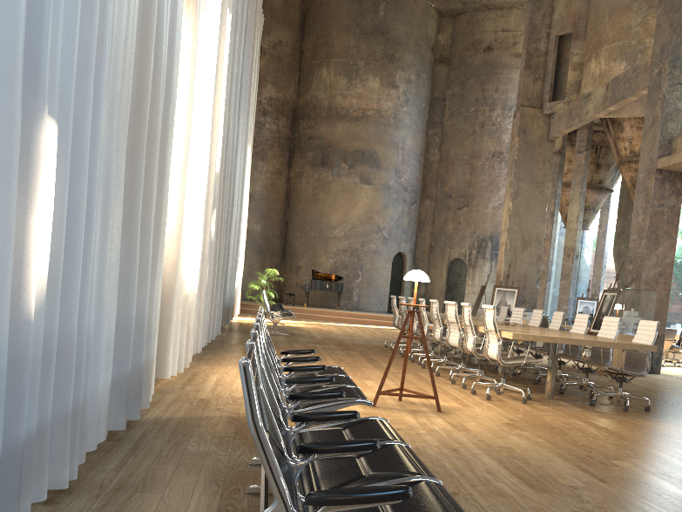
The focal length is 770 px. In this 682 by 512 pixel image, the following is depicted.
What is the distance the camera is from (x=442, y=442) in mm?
5415

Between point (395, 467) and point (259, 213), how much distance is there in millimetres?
25192

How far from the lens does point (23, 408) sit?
2.60 m

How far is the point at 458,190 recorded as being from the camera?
28.7 m

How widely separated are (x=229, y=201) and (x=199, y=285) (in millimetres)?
4081

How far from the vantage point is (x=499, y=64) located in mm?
28318

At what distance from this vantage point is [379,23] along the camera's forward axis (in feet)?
91.0

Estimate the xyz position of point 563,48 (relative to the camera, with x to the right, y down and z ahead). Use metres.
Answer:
(6.48, -5.95, 22.83)

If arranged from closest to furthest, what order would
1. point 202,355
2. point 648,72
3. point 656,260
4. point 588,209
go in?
point 202,355 < point 656,260 < point 648,72 < point 588,209

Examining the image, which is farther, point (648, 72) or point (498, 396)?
point (648, 72)

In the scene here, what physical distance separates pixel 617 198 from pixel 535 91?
118ft

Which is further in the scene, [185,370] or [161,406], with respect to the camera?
[185,370]

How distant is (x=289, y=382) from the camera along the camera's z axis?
427 cm

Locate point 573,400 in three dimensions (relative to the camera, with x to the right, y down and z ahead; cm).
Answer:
(273, 169, 873)

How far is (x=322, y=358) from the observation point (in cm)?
1118

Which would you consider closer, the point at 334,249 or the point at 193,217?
the point at 193,217

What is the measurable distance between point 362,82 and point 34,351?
1011 inches

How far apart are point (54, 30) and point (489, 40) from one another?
2735 cm

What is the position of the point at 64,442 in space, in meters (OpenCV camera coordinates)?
(-1.16, 0.78, 3.19)

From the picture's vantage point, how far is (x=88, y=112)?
326 centimetres

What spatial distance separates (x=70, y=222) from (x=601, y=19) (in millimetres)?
18345

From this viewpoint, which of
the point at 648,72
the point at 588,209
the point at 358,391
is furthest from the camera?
the point at 588,209

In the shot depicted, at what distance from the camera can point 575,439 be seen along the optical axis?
6058mm
